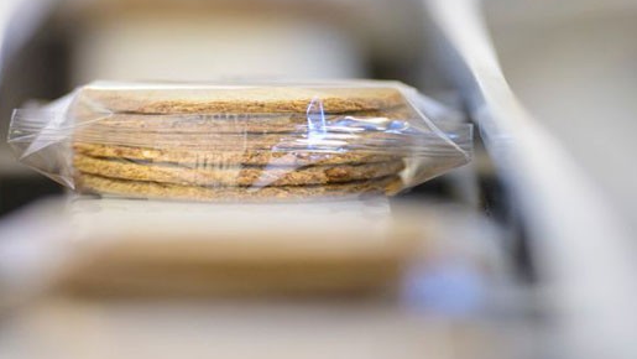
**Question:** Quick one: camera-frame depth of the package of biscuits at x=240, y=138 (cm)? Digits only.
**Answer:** 22.7

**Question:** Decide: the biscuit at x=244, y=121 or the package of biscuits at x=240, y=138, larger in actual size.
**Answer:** package of biscuits

